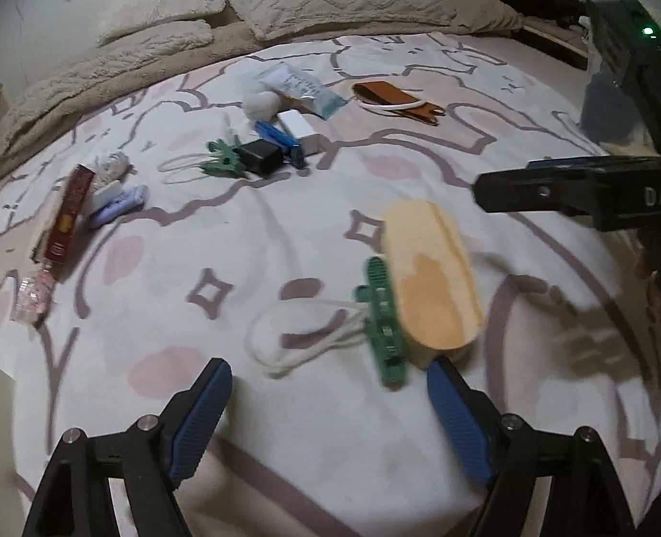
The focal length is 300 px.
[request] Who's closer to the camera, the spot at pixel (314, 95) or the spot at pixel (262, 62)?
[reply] the spot at pixel (314, 95)
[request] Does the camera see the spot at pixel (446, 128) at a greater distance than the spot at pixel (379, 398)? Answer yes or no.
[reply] yes
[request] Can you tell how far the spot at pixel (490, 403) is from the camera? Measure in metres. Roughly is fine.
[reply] 0.08 metres
